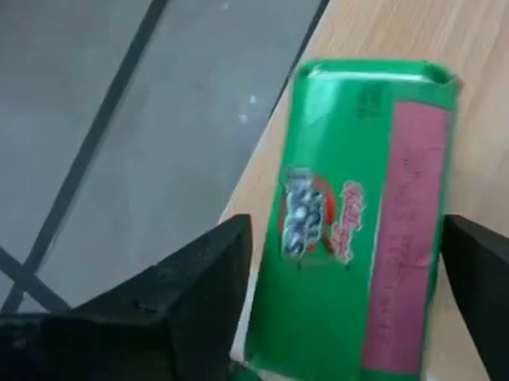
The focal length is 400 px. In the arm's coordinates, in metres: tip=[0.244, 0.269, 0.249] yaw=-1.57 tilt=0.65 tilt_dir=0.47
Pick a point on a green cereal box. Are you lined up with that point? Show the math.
Green cereal box: pixel (365, 261)
Where the gripper would land if lowered vertically: (348, 231)
Error right in the picture ≈ 0.008 m
Error up in the picture ≈ -0.008 m
Picture right, in the arm's axes = (cos(yaw), sin(yaw)) = (cos(-1.57), sin(-1.57)) = (0.001, -1.000)
Picture up, in the arm's axes = (-sin(yaw), cos(yaw)) = (1.000, 0.001)
Move = error right · picture right + error up · picture up = 0.008 · (0.001, -1.000) + (-0.008) · (1.000, 0.001) = (-0.008, -0.008) m
Goal = tip + move = (0.244, 0.269) + (-0.008, -0.008) = (0.236, 0.261) m
Distance to move = √((-0.008)² + (-0.008)²) = 0.011 m
Lined up (within 0.02 m)? 0.011 < 0.02, so yes
